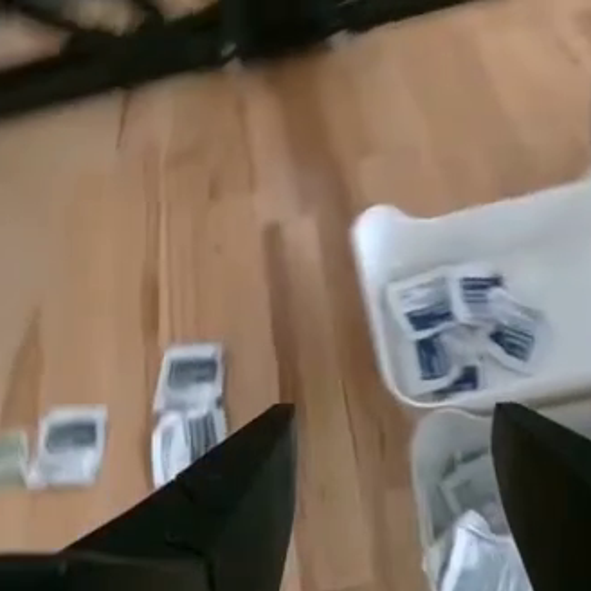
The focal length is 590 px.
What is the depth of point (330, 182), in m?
0.48
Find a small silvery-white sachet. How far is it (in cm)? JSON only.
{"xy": [71, 438], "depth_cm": 40.7}
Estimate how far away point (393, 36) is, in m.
0.56
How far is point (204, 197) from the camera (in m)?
0.50
